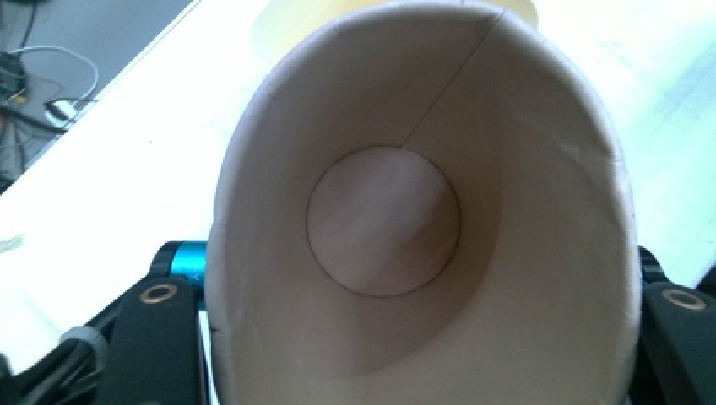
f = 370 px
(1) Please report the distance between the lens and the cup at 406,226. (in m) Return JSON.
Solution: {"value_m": 0.170}
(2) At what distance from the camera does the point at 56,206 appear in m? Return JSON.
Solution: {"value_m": 0.377}
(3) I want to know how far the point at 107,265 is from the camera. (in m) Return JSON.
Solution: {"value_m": 0.365}
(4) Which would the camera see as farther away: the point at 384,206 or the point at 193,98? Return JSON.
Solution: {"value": "point at 193,98"}
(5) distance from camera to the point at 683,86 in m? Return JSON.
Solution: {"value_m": 0.382}
